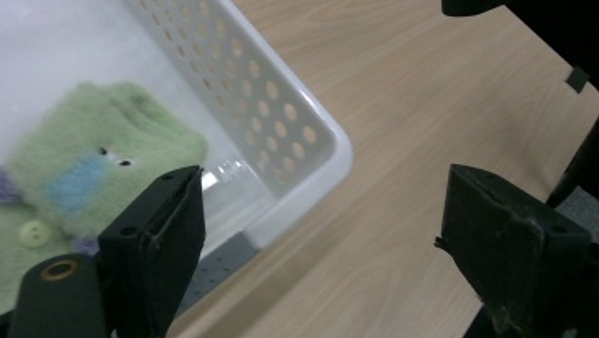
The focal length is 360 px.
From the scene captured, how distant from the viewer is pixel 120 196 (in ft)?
0.491

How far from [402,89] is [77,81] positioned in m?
0.253

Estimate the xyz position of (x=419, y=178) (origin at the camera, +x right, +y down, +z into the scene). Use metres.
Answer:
(0.093, 0.007, 0.276)

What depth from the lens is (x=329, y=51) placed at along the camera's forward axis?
12.16 inches

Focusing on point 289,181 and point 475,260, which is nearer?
point 475,260

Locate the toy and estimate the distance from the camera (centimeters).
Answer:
(73, 187), 14.3 centimeters

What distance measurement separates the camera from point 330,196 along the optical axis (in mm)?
243

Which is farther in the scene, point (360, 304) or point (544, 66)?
point (544, 66)

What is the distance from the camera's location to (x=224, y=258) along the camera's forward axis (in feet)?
0.400

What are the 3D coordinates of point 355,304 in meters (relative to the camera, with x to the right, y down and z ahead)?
(0.033, 0.081, 0.214)

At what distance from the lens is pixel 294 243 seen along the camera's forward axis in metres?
0.219

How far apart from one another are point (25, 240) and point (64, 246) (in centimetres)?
1.4

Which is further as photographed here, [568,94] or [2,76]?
[568,94]

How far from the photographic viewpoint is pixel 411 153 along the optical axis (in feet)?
0.937

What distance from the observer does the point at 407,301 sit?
0.226 meters

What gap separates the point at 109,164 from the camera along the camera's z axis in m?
0.154

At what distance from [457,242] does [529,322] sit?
0.025 metres

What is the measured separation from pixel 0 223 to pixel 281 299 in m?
0.135
